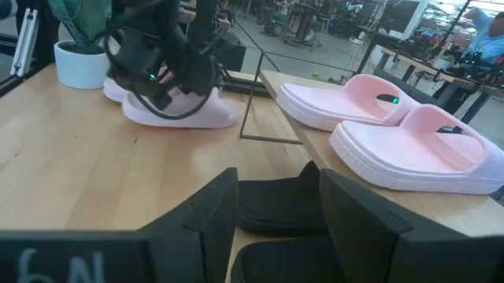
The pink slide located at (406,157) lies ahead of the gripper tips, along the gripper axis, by 5.7 inches.
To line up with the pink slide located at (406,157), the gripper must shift right.
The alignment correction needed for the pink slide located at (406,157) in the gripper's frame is 5.8 inches right and 2.0 inches down.
